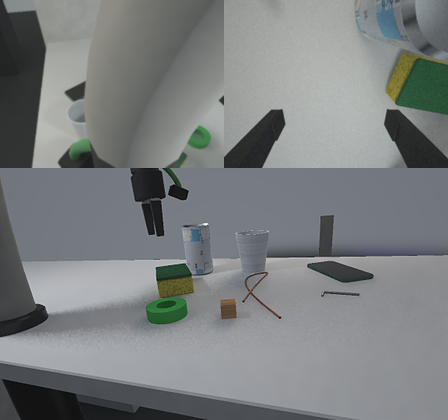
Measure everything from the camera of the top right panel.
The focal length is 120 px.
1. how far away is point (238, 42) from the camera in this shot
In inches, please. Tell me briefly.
The distance from the camera to point (238, 42) is 6.7 inches.
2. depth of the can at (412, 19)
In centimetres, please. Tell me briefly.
The can at (412, 19) has a depth from the camera of 5.7 centimetres.
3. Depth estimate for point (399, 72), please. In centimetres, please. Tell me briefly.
From the lens, point (399, 72) is about 18.2 centimetres away.
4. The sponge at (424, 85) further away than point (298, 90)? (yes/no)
no
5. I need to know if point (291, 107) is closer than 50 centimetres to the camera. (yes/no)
yes
